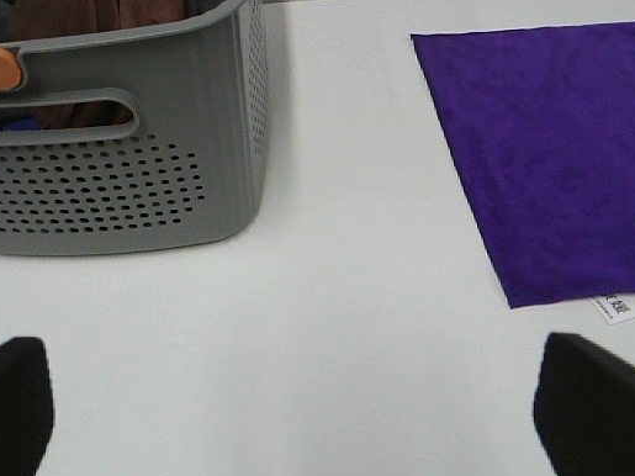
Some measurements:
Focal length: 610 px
Prompt: Which is at less depth: pixel (539, 6) or pixel (576, 310)?
Response: pixel (576, 310)

Prompt: Less than 0.31 m from the camera: is that where pixel (386, 259) is? Answer yes or no.
Response: no

Prompt: Distance of pixel (364, 349) from camera < 0.9 m? Answer yes or no.
Response: yes

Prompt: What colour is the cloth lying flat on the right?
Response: Dark purple

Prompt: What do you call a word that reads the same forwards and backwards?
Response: A palindrome

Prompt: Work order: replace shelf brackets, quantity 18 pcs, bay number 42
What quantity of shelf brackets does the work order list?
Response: 18 pcs

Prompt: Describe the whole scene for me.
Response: A pale, smooth surface holds a perforated plastic basket at the upper left, with some brown items and a few other things inside it. A piece of cloth lies flat at the right, with a small white tag sticking out from under its edge. Two dark gripper fingers show at the lower left and lower right.

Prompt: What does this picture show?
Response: It shows a basket with things in it and a flat cloth on a light surface, seen from between two dark gripper fingers.

